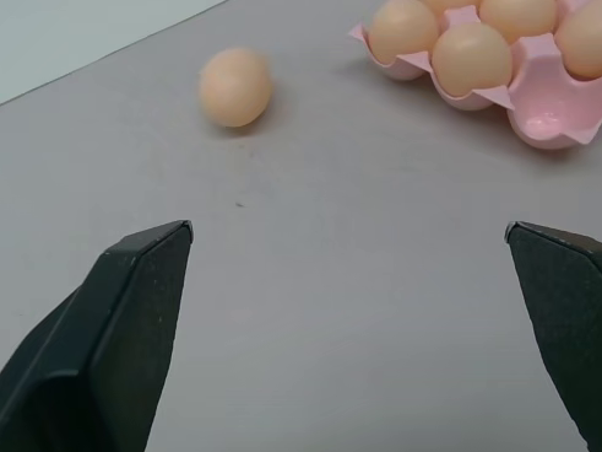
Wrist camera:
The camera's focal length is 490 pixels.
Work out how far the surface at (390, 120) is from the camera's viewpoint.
around 25.5 centimetres
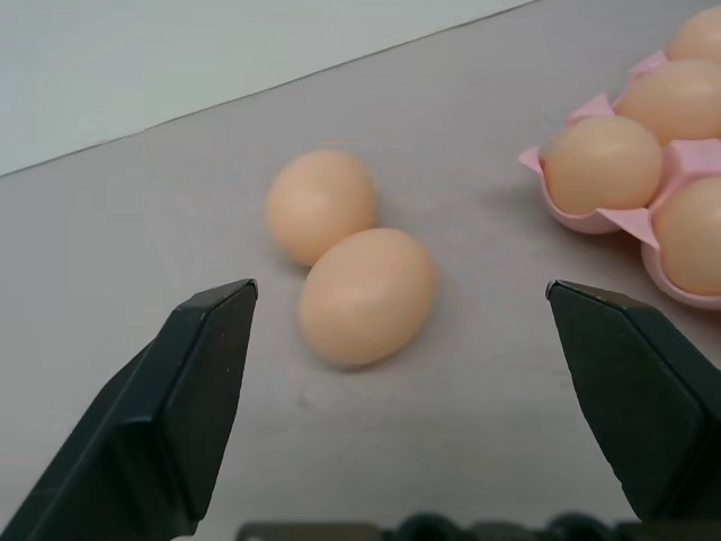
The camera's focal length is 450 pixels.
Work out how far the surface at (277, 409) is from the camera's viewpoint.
around 13.8 centimetres
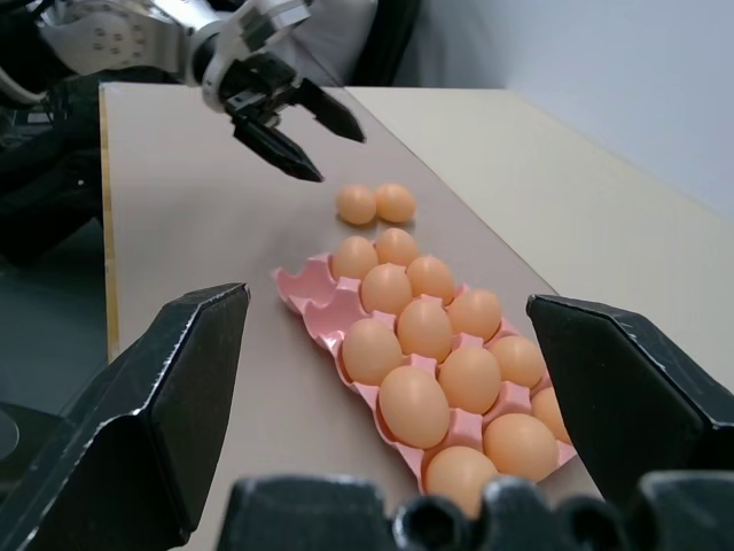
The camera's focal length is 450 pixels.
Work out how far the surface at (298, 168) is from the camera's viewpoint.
around 35.6 centimetres
